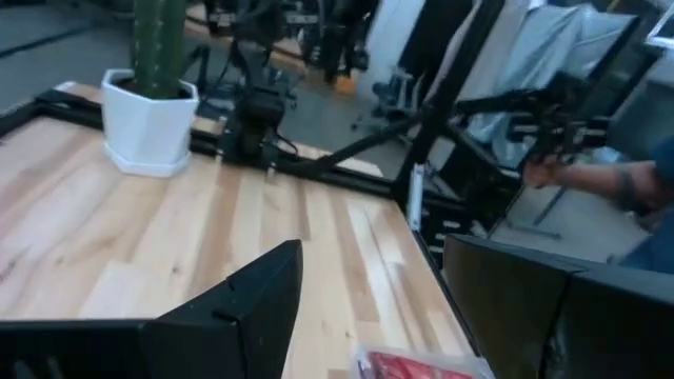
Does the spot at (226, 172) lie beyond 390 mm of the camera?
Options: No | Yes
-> Yes
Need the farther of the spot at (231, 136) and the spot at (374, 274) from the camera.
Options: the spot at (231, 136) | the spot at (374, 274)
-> the spot at (231, 136)
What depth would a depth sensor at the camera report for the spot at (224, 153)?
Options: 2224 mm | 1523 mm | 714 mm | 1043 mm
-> 714 mm
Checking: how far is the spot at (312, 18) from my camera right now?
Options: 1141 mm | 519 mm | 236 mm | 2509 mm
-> 519 mm
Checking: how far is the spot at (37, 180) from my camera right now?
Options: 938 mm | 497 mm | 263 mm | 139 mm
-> 497 mm
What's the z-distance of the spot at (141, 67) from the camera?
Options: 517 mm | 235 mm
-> 517 mm
